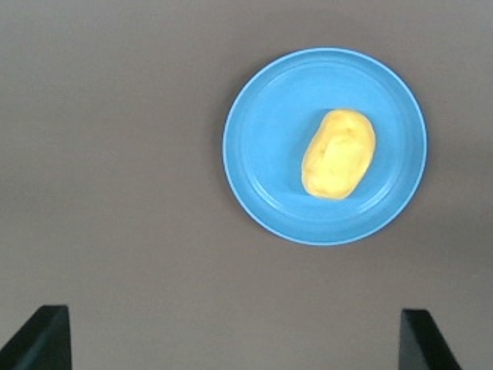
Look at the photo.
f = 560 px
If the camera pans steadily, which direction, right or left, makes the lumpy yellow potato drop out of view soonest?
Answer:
Left
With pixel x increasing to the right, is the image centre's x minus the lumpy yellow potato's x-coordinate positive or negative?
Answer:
Negative
